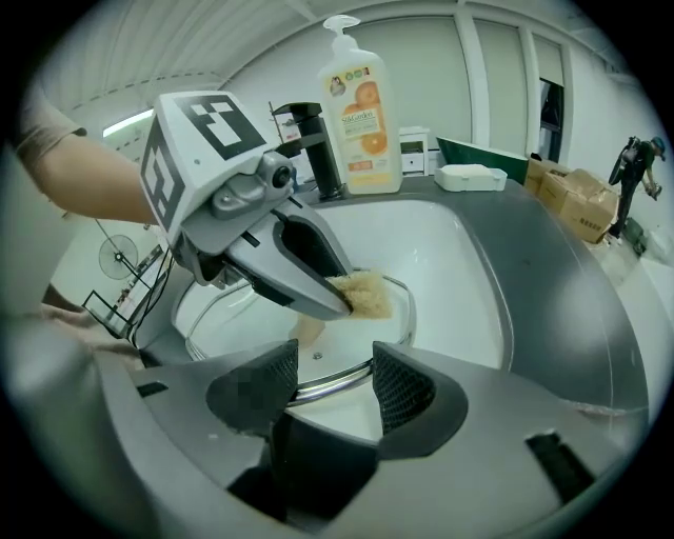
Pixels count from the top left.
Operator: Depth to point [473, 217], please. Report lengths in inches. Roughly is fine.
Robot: 6 inches
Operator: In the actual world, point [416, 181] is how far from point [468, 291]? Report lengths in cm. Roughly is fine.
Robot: 23 centimeters
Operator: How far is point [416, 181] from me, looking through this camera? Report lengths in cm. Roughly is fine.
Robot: 27 centimeters
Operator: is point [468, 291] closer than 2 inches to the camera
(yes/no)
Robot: No
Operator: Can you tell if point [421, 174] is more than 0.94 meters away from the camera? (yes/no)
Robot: Yes
